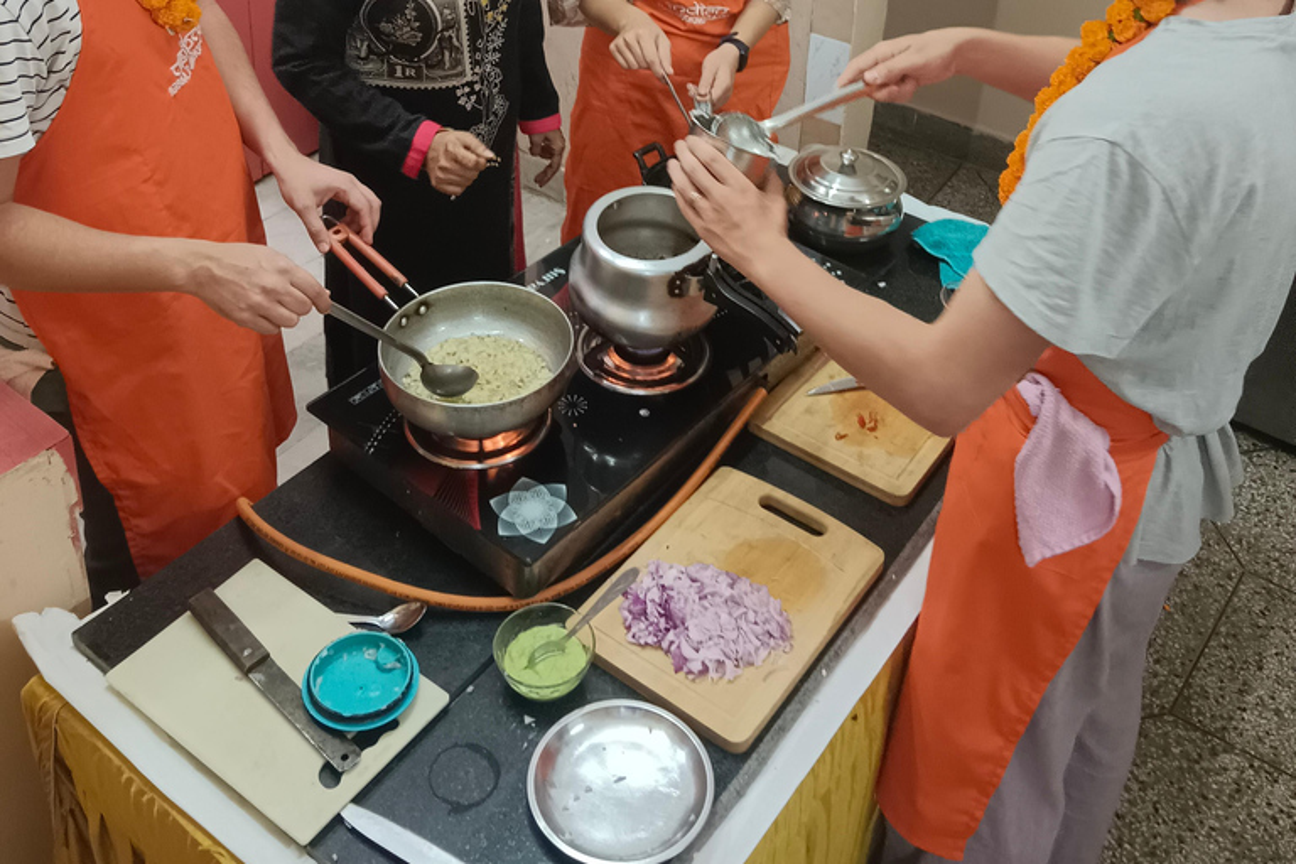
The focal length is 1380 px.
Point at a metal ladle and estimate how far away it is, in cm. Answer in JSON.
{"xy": [775, 124], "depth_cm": 189.3}
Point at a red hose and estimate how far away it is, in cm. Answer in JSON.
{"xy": [507, 601], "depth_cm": 160.1}
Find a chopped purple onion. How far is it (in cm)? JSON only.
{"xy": [704, 618], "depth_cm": 157.6}
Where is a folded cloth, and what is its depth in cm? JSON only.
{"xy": [1062, 476], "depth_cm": 155.4}
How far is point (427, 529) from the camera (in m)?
1.679
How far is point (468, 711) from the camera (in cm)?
151.8
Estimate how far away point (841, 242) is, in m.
2.130
